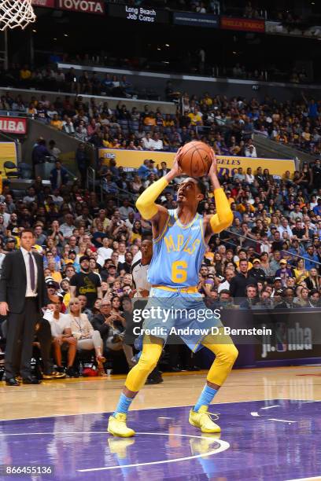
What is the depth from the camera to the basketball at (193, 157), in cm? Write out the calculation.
Edges: (195, 140), (195, 177)
Physical span parallel to the image plane ≈ 31.4 cm
Span in pixels = 177 − 140 = 37 px
Focal length ≈ 830 px
Depth = focal length × physical span ÷ span in pixels = 830 × 31.4 ÷ 37 = 704.4 cm
